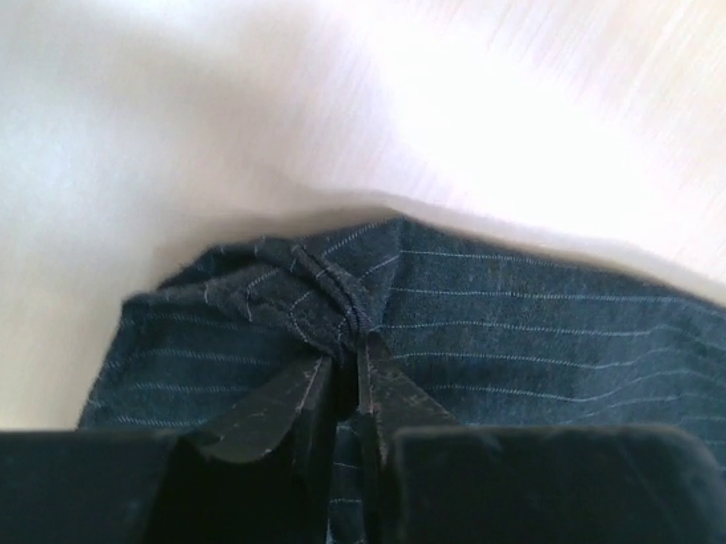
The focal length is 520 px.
If I'm looking through this camera, how far away is the spot at pixel (467, 181) (mm)? Answer in a sentence. In camera coordinates, the spot at pixel (467, 181) has a depth of 167 mm.
If I'm looking through this camera, how far away is the spot at pixel (37, 155) (mm)? Answer in a sentence. In camera coordinates, the spot at pixel (37, 155) has a depth of 136 mm.
If I'm looking through this camera, how far away is the spot at pixel (511, 279) (mm)? Answer in a sentence. In camera coordinates, the spot at pixel (511, 279) has a depth of 177 mm.
If I'm looking through this camera, how far away is the spot at pixel (128, 9) (mm)? Answer in a sentence. In camera coordinates, the spot at pixel (128, 9) has a depth of 128 mm.
If I'm looking through this camera, how far away is the spot at pixel (359, 301) (mm)? Answer in a sentence. In camera coordinates, the spot at pixel (359, 301) has a depth of 155 mm.
If I'm looking through this camera, how far away is the spot at pixel (202, 364) (mm)? Answer in a sentence. In camera coordinates, the spot at pixel (202, 364) has a depth of 157 mm.
